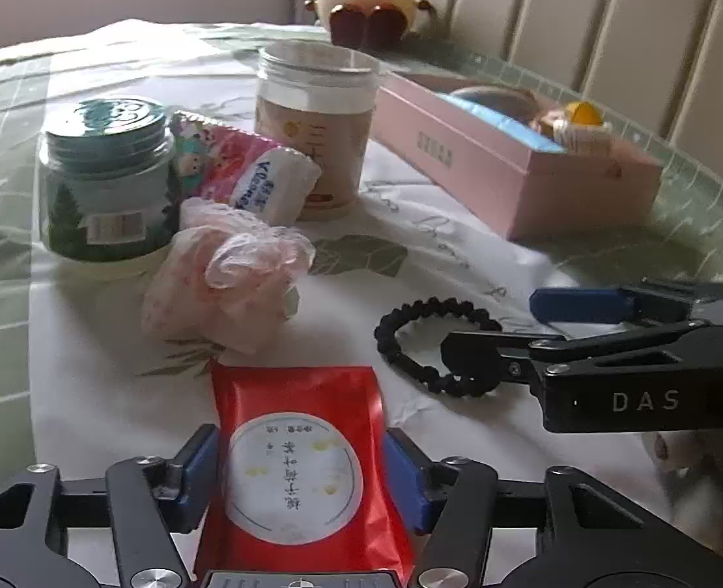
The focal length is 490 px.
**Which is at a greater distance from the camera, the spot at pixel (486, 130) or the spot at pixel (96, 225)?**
the spot at pixel (486, 130)

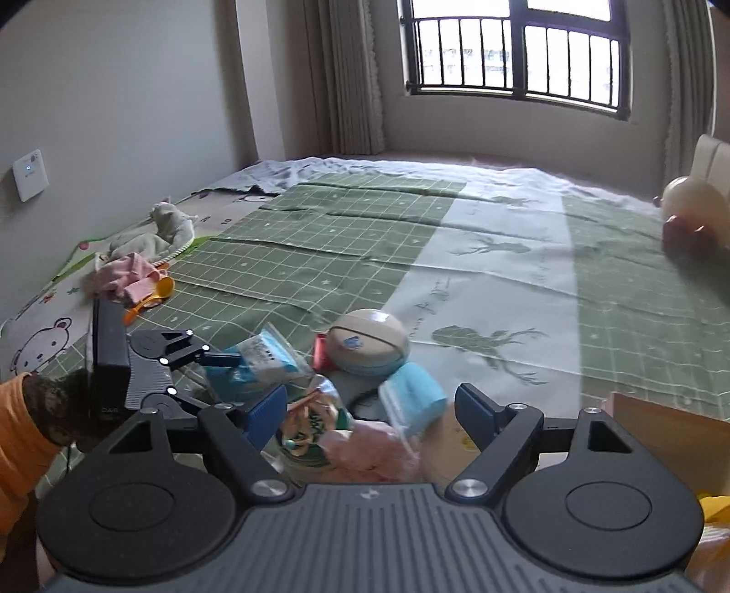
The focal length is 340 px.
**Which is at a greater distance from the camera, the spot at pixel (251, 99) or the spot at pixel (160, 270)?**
the spot at pixel (251, 99)

